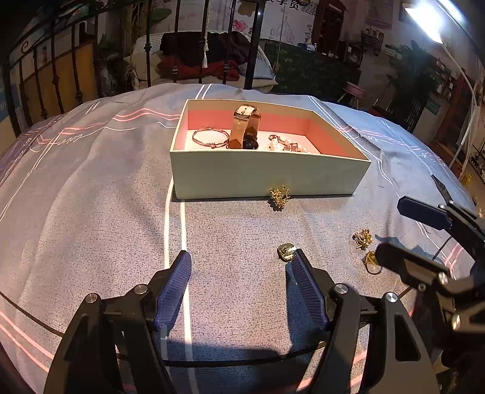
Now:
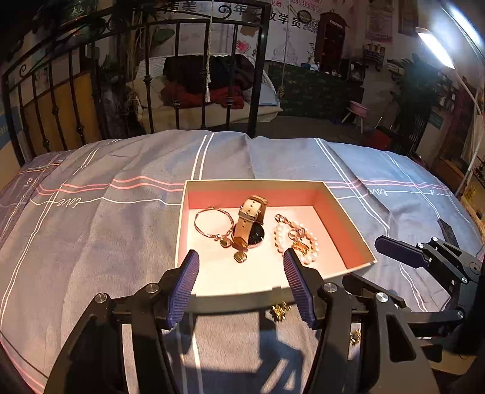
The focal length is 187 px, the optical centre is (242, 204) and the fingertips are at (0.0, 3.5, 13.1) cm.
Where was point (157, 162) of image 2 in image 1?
[159, 100]
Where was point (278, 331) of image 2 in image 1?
[277, 218]
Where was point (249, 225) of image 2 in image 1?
[244, 124]
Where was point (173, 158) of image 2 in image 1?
[173, 98]
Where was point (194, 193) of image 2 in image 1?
[194, 112]
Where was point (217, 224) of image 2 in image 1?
[214, 138]
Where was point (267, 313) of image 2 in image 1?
[266, 202]
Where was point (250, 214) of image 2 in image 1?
[245, 114]
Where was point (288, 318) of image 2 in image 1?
[288, 209]
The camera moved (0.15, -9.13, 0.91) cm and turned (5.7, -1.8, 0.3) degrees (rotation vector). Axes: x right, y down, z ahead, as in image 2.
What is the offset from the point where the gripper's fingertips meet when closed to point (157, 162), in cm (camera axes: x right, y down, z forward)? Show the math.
Match in image 1: (159, 100)
Lens distortion: too large to triangulate
Depth by eye ≈ 30.0 cm
Right of the camera ≈ -14.9 cm
Down from the camera ≈ -7.4 cm
From the fingertips = (right, down, depth) - fingertips = (-14.9, -7.4, 30.0) - (0.0, 3.5, 13.1) = (-14.9, -10.9, 16.9) cm
Between the fingers? no
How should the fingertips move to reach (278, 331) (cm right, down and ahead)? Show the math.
Match in image 1: (277, 218)
Lens distortion: too large to triangulate
Depth by eye ≈ 14.3 cm
Right of the camera ≈ 3.4 cm
Down from the camera ≈ 11.9 cm
From the fingertips = (right, down, depth) - fingertips = (3.4, 11.9, 14.3) - (0.0, 3.5, 13.1) = (3.4, 8.4, 1.2) cm
Between the fingers? no
